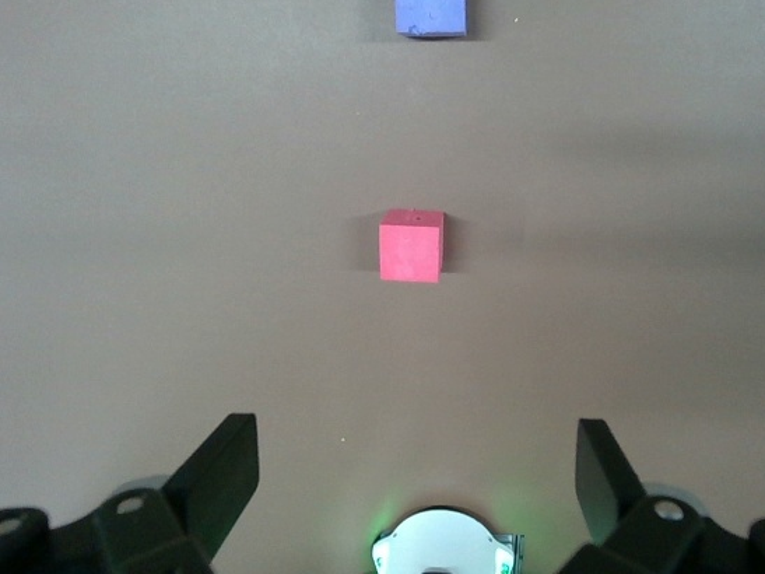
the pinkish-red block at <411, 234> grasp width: 6 centimetres.
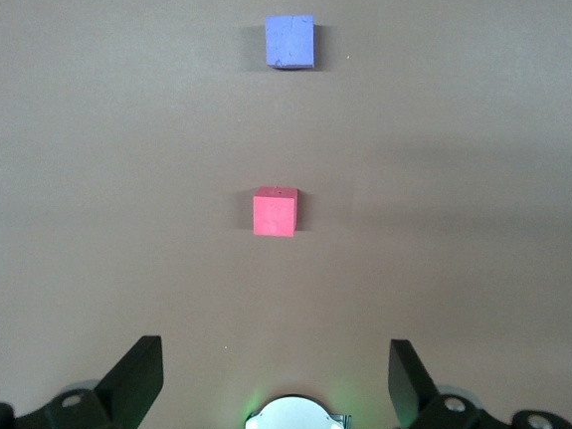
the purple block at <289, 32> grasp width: 6 centimetres.
